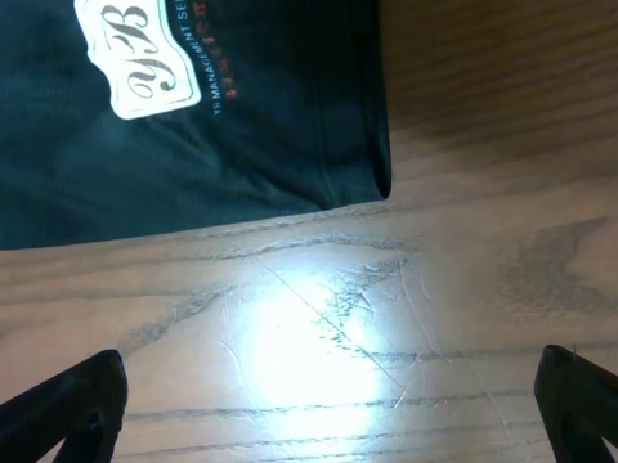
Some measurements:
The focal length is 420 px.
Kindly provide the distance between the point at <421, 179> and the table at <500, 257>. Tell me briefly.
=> Around 47 mm.
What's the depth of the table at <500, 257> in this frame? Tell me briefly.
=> Approximately 169 mm.
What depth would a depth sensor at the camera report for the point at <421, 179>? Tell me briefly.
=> Roughly 166 mm from the viewpoint.
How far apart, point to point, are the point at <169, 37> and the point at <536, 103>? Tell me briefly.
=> Around 144 mm, point to point.
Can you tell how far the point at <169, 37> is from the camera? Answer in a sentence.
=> I'd say 165 mm.
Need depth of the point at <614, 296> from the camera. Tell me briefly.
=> Around 166 mm.
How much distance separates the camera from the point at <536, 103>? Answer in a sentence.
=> It's roughly 153 mm from the lens.
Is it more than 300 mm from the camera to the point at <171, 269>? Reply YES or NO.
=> NO.
